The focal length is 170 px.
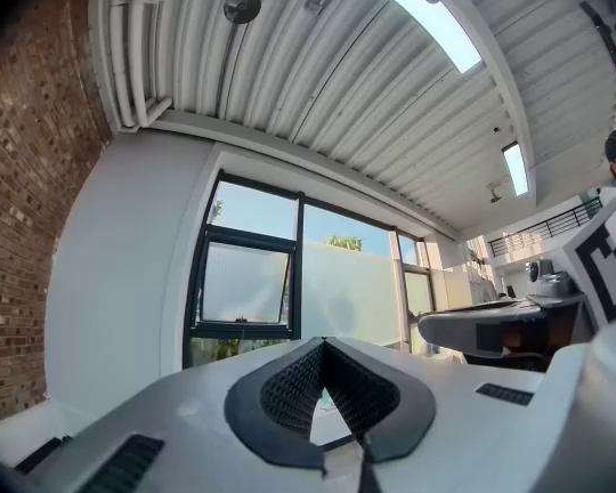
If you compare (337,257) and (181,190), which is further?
(337,257)

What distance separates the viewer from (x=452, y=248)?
2.957 meters

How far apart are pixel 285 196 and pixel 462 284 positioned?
9.883ft

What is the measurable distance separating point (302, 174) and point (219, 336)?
1.744 metres

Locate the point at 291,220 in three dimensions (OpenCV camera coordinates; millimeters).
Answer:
(-190, -295, 1967)

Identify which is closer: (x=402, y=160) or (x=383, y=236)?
(x=402, y=160)

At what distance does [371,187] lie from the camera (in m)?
2.076

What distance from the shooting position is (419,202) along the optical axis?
249.9cm

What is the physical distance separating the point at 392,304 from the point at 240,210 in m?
2.310

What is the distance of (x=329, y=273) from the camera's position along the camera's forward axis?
1.933 metres

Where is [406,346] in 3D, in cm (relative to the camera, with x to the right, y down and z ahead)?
(139.9, 143.4, 202.0)

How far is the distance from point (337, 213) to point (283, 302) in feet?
4.389

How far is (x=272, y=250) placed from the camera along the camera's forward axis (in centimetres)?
173.0

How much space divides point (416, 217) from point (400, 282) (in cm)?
115.2

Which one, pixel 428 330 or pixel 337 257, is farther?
pixel 337 257

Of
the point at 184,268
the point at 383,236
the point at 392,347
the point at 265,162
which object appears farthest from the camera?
the point at 383,236

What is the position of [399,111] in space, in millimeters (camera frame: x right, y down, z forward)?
(844, -1300, 1271)

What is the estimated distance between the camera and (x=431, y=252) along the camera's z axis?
9.080ft

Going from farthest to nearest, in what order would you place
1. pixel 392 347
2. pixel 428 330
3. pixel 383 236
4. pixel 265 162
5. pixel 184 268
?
pixel 383 236 → pixel 392 347 → pixel 265 162 → pixel 184 268 → pixel 428 330

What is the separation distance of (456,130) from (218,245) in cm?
274.5

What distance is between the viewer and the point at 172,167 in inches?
48.61

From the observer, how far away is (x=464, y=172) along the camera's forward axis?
1.744m

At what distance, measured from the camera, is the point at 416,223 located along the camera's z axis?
2581mm
